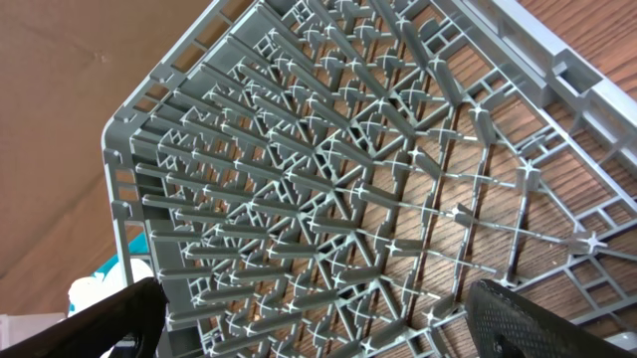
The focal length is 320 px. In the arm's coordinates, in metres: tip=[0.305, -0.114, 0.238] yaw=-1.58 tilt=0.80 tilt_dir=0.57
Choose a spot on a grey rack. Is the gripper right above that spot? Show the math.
Grey rack: at (233, 145)
Where the gripper would land: (444, 265)
Offset right in the picture ≈ -0.275 m
Offset up in the picture ≈ 0.157 m
Picture right, in the arm's axes = (cos(yaw), sin(yaw)) = (cos(-1.58), sin(-1.58)) = (-0.009, -1.000)
Picture up, in the arm's axes = (-sin(yaw), cos(yaw)) = (1.000, -0.009)
Move = offset right · picture right + offset up · picture up = -0.275 · (-0.009, -1.000) + 0.157 · (1.000, -0.009) = (0.159, 0.274) m
New position = tip + move = (0.305, -0.114) + (0.159, 0.274) = (0.464, 0.160) m
Distance to move = √(0.159² + 0.274²) = 0.317 m
Lined up (within 0.02 m)? 0.317 ≥ 0.02, so no
